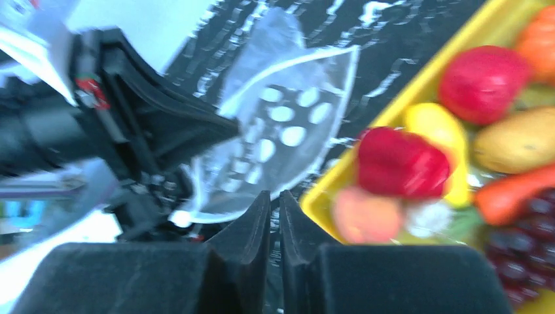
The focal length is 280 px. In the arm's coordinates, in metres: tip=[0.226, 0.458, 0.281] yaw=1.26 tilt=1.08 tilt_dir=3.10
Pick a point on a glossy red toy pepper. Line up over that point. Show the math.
Glossy red toy pepper: at (403, 166)
Where the gripper would land: (345, 197)
Gap right in the picture ≈ 0.064 m
Gap up in the picture ≈ 0.026 m
Picture right, in the arm's axes = (cos(yaw), sin(yaw)) = (cos(1.26), sin(1.26)) = (0.306, 0.952)
Picture up, in the arm's axes = (-sin(yaw), cos(yaw)) = (-0.952, 0.306)
Move = gap right * picture right + gap up * picture up = 0.064 * (0.306, 0.952) + 0.026 * (-0.952, 0.306) = (-0.005, 0.069) m
New position = tip + move = (0.226, 0.458) + (-0.005, 0.069) = (0.221, 0.527) m
Distance to move = sqrt((-0.005)^2 + 0.069^2) = 0.069 m
Lined up before the move (within 0.02 m)? 0.069 >= 0.02, so no
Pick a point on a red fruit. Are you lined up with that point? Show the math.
Red fruit: at (486, 78)
Where the gripper would land: (345, 197)
Gap right in the picture ≈ 0.143 m
Gap up in the picture ≈ 0.112 m
Picture right, in the arm's axes = (cos(yaw), sin(yaw)) = (cos(1.26), sin(1.26)) = (0.306, 0.952)
Picture up, in the arm's axes = (-sin(yaw), cos(yaw)) = (-0.952, 0.306)
Move = gap right * picture right + gap up * picture up = 0.143 * (0.306, 0.952) + 0.112 * (-0.952, 0.306) = (-0.063, 0.170) m
New position = tip + move = (0.226, 0.458) + (-0.063, 0.170) = (0.163, 0.628) m
Distance to move = sqrt((-0.063)^2 + 0.170^2) = 0.181 m
Lined up (within 0.02 m)? 0.181 >= 0.02, so no
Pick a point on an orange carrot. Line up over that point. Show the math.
Orange carrot: at (500, 197)
Where the gripper would land: (345, 197)
Gap right in the picture ≈ 0.151 m
Gap up in the picture ≈ -0.002 m
Picture right, in the arm's axes = (cos(yaw), sin(yaw)) = (cos(1.26), sin(1.26)) = (0.306, 0.952)
Picture up, in the arm's axes = (-sin(yaw), cos(yaw)) = (-0.952, 0.306)
Move = gap right * picture right + gap up * picture up = 0.151 * (0.306, 0.952) + (-0.002) * (-0.952, 0.306) = (0.048, 0.143) m
New position = tip + move = (0.226, 0.458) + (0.048, 0.143) = (0.274, 0.601) m
Distance to move = sqrt(0.048^2 + 0.143^2) = 0.151 m
Lined up before the move (within 0.02 m)? 0.151 >= 0.02, so no
